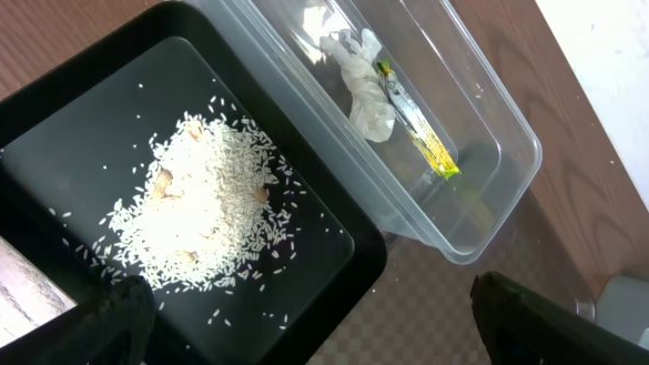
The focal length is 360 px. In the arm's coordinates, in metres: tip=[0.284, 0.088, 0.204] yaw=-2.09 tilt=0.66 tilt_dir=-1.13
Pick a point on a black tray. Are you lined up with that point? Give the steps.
Black tray: pixel (67, 128)
Going straight down, the gripper lands at: (200, 224)
Offset right in the picture ≈ -0.095 m
Offset up in the picture ≈ 0.070 m
Picture right, in the arm's axes = (cos(yaw), sin(yaw)) = (cos(-2.09), sin(-2.09)) = (-0.496, -0.868)
Picture up, in the arm's axes = (-sin(yaw), cos(yaw)) = (0.868, -0.496)
Move = offset right × picture right + offset up × picture up = -0.095 × (-0.496, -0.868) + 0.070 × (0.868, -0.496) = (0.108, 0.048) m
New position = tip + move = (0.284, 0.088) + (0.108, 0.048) = (0.392, 0.136) m
Distance to move = √(0.108² + 0.048²) = 0.118 m
Lined up (within 0.02 m)? 0.118 ≥ 0.02, so no
